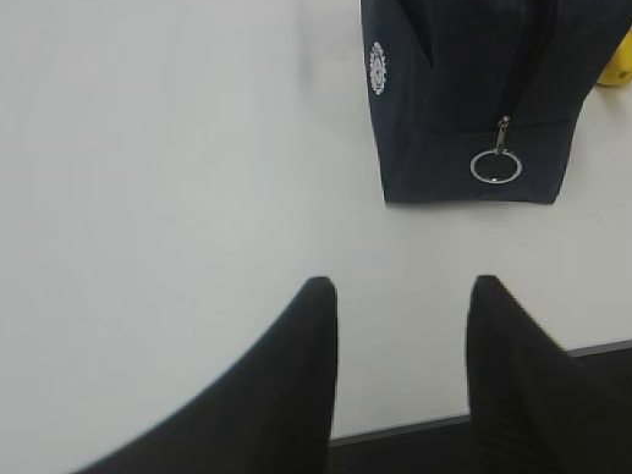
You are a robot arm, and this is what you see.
### how far left-right is the lunch bag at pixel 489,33 relative to the hand
Tell me briefly.
Best guess: 4.6 centimetres right.

### How far must you still advance to be level with the lunch bag? Tell me briefly.
20.5 centimetres from the fingertips.

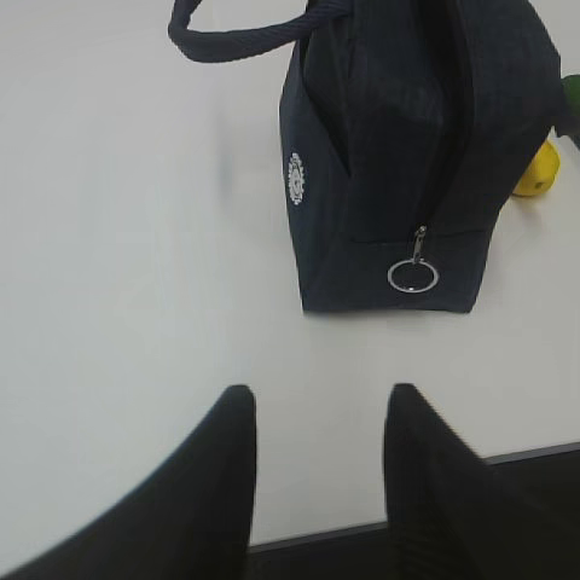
### how far left-right is the lunch bag at pixel 405,133 relative to the hand
Tell me briefly.
Best guess: 4.4 centimetres right.

### How far must you still advance to be level with the lunch bag at pixel 405,133? Tell me briefly.
20.3 centimetres from the fingertips.

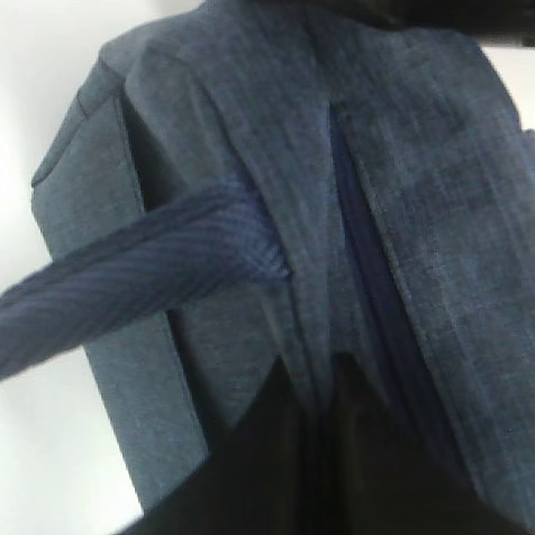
### how far left-right is the zipper at pixel 368,278 relative to the hand
Tell me briefly.
Best guess: 1.0 centimetres right.

